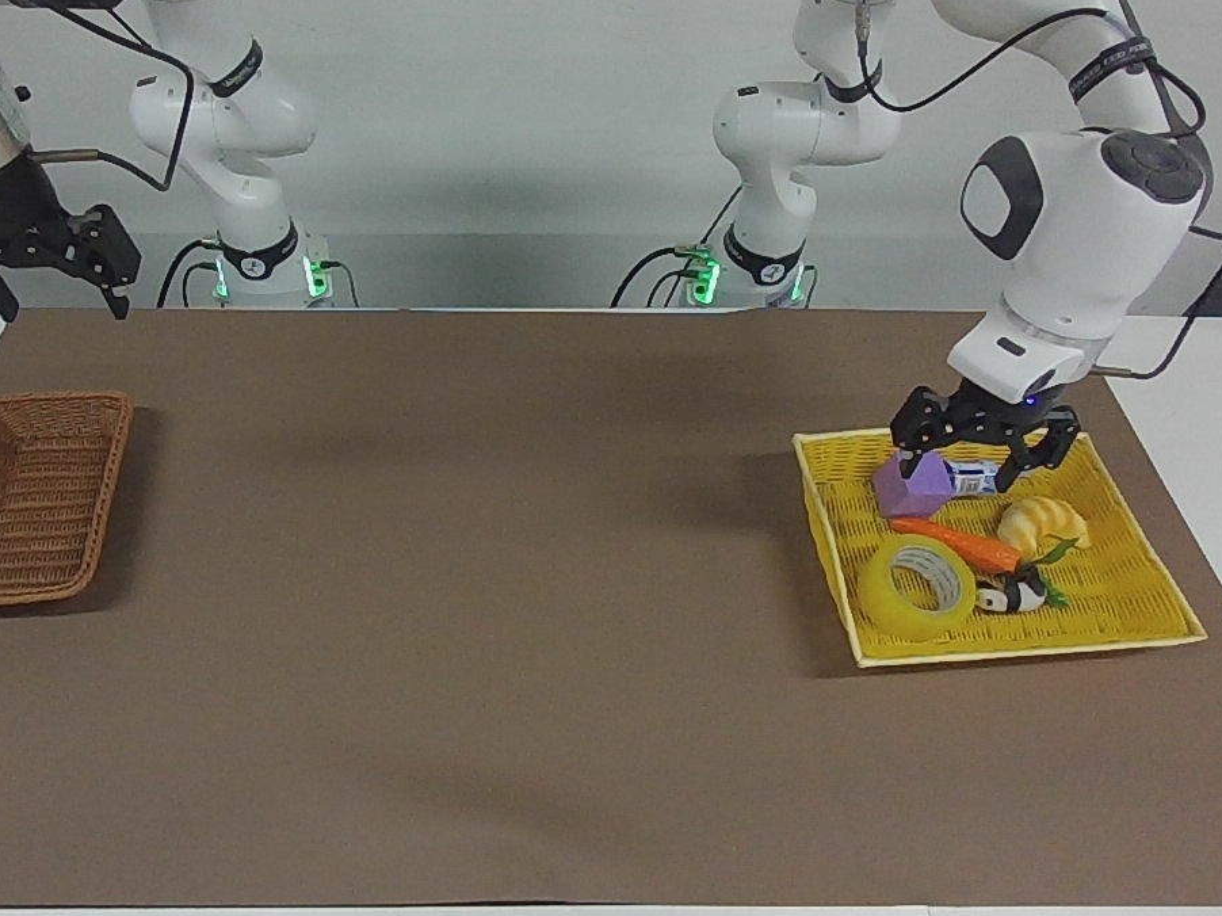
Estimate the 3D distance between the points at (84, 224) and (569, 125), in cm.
128.1
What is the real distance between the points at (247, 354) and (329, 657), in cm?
49.2
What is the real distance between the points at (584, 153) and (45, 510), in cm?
126.1
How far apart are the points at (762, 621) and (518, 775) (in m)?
0.332
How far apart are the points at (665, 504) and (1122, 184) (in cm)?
57.5
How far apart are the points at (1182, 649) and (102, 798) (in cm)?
117.2
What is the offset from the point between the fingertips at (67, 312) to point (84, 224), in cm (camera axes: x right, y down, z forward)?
5.6, -5.0, -8.4
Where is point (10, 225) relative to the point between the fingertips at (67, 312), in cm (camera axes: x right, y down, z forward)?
2.4, -3.7, -12.4
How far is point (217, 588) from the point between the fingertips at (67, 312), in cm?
38.6
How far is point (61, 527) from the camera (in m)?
1.001
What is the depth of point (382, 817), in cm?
81.7
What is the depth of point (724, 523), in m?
1.032
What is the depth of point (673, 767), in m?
0.856
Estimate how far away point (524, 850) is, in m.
0.796
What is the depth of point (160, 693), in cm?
89.5
